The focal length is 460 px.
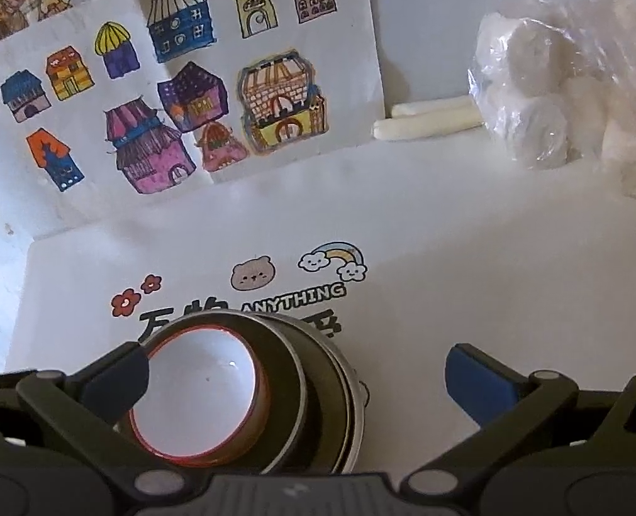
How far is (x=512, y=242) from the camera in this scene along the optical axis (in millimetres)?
364

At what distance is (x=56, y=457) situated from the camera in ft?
0.18

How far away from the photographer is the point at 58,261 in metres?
0.47

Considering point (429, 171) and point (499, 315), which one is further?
point (429, 171)

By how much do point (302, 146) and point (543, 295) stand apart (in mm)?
278

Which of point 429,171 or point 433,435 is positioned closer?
point 433,435

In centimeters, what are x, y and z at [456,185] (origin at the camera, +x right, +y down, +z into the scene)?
(12.8, -6.5, 41.5)

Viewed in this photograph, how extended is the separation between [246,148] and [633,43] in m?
0.39

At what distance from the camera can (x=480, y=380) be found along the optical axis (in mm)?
108

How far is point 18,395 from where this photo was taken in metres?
0.07

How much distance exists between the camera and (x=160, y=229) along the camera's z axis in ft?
1.53

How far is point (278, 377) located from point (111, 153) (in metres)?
0.31

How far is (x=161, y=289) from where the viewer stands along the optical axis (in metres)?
0.42

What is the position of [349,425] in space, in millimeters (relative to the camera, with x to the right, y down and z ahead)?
(20, 103, 273)

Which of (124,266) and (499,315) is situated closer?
(499,315)

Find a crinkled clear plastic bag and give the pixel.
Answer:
(580, 75)

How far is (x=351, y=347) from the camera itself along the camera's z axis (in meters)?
0.34
